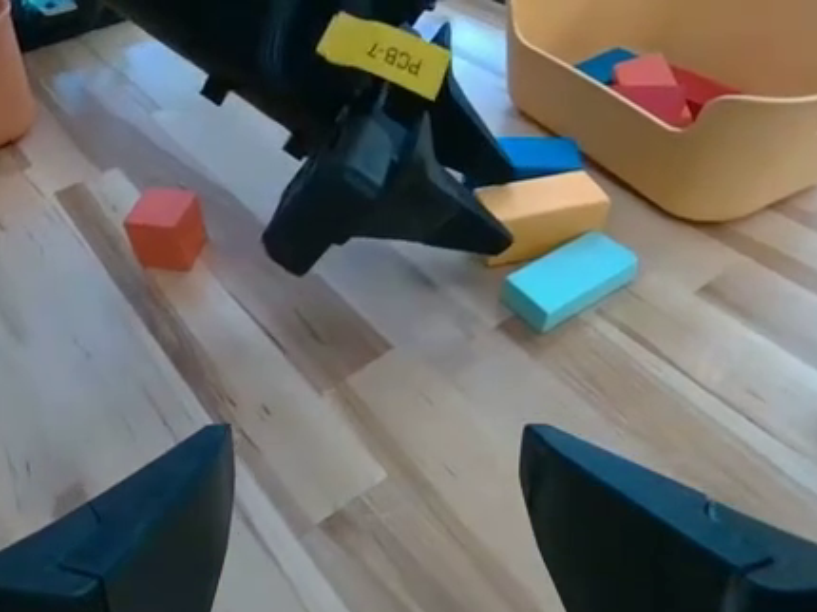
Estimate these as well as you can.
Question: Does a 0.39 m forward stroke of the gripper leave the fingertips short of the orange-red cube at (166, 227)? (yes/no)
Answer: no

Question: If the orange-red cube at (166, 227) had to go to where the blue block at (563, 284) is, what would the move be in the camera's left/right, up/down and forward/back directions?
Answer: 0.19 m to the right, then 0.03 m down, then 0.02 m back

